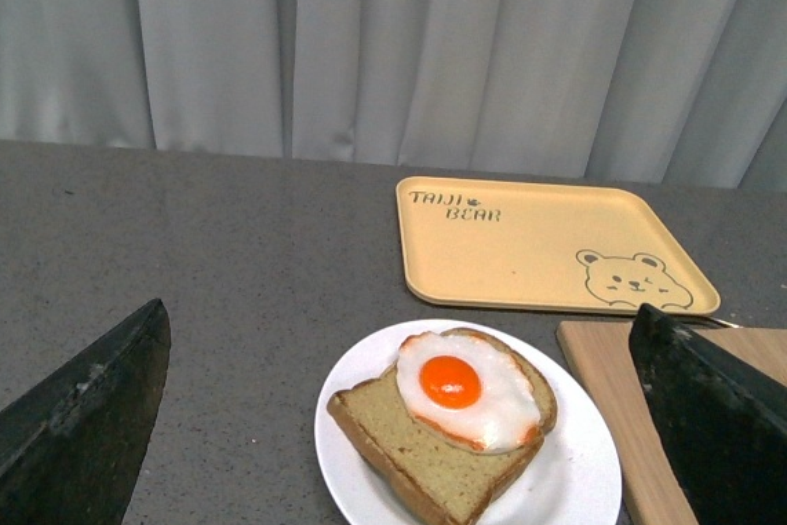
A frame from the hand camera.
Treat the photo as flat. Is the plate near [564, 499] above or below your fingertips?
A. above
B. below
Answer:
B.
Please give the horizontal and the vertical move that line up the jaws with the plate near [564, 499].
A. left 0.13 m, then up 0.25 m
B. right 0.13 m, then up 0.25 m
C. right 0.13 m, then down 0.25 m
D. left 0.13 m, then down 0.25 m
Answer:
C.
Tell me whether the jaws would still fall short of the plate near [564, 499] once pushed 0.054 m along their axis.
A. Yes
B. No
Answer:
A.
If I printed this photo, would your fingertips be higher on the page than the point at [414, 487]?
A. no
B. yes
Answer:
B.
